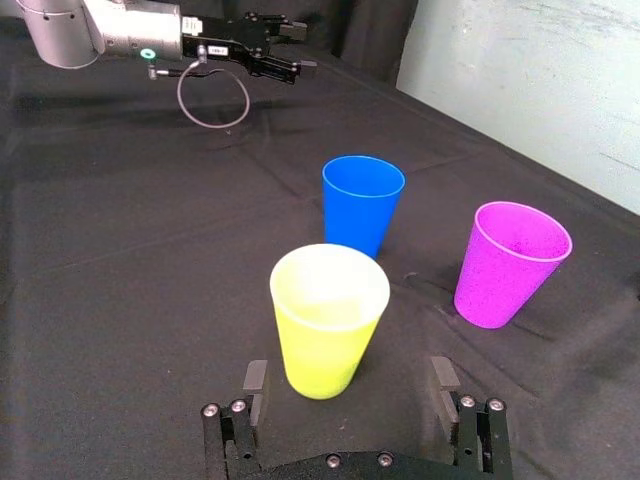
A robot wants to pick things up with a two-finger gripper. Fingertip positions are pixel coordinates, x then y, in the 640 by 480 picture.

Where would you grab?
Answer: [[253, 306], [398, 327]]

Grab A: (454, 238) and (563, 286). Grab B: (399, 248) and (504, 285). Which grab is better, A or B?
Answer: A

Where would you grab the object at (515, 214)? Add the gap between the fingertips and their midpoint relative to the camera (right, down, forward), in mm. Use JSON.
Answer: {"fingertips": [[450, 237], [567, 288]], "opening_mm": 85, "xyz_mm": [132, 11, 284]}

